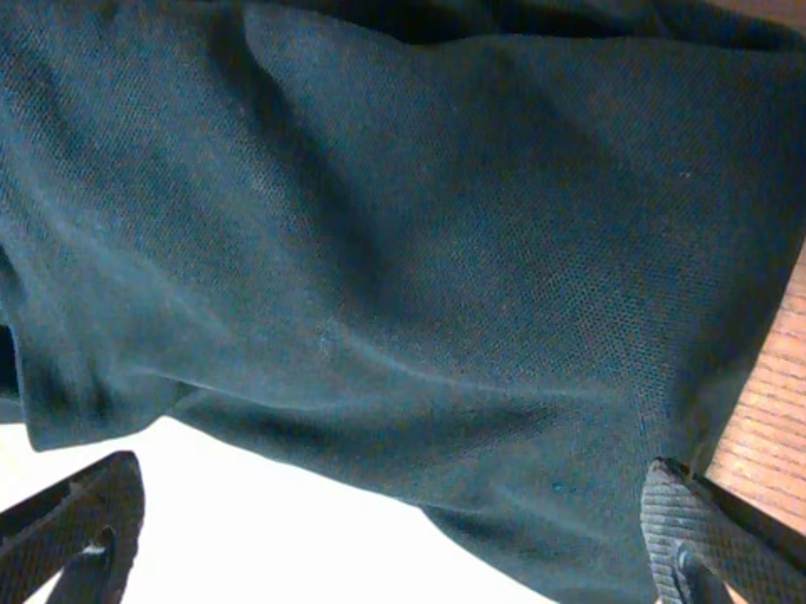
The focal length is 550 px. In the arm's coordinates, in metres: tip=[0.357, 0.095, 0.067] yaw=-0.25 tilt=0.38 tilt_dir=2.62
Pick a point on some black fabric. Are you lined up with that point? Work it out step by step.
Black fabric: pixel (382, 234)
Where the gripper would land: (490, 335)
Offset right in the picture: about -0.020 m
Offset up in the picture: about 0.037 m
Picture right, in the arm's axes = (cos(yaw), sin(yaw)) = (cos(-0.25), sin(-0.25)) = (0.969, -0.247)
Picture up, in the arm's axes = (-sin(yaw), cos(yaw)) = (0.247, 0.969)
Move = offset right * picture right + offset up * picture up = -0.020 * (0.969, -0.247) + 0.037 * (0.247, 0.969) = (-0.010, 0.041) m
Target = tip + move = (0.357, 0.095) + (-0.010, 0.041) = (0.347, 0.136) m
Length of the move = sqrt((-0.010)^2 + 0.041^2) = 0.042 m
Lined up (within 0.02 m)? 0.042 >= 0.02, so no
